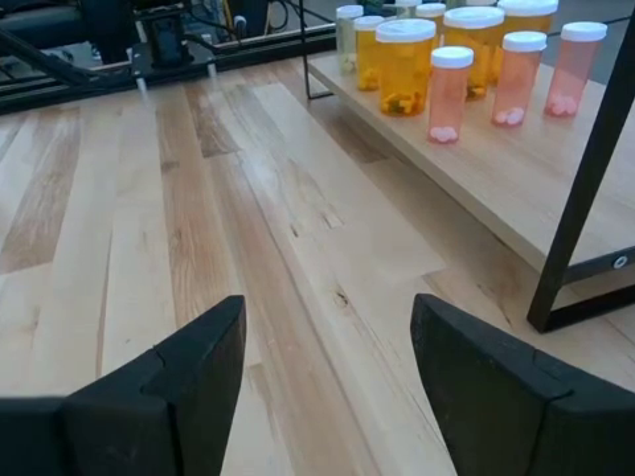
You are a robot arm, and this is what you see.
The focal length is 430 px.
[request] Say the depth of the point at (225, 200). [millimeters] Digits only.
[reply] 366
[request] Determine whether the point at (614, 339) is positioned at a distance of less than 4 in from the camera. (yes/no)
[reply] no
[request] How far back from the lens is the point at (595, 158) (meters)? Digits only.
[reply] 0.175
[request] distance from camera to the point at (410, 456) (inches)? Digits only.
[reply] 7.5
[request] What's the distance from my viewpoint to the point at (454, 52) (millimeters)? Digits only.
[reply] 289
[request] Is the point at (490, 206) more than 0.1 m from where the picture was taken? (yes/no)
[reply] yes
